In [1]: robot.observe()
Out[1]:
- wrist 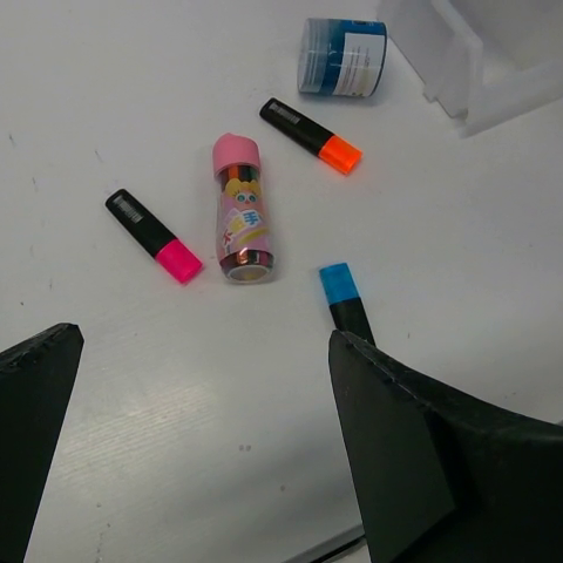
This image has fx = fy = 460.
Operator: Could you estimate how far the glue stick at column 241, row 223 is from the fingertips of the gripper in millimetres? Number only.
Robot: 229
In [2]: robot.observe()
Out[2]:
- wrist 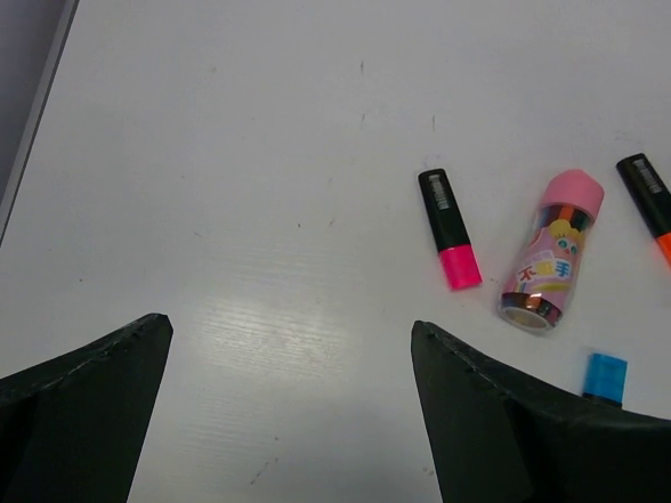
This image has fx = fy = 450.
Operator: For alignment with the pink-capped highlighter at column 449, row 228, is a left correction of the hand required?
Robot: nope
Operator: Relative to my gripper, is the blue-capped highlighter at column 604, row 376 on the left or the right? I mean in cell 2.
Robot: right
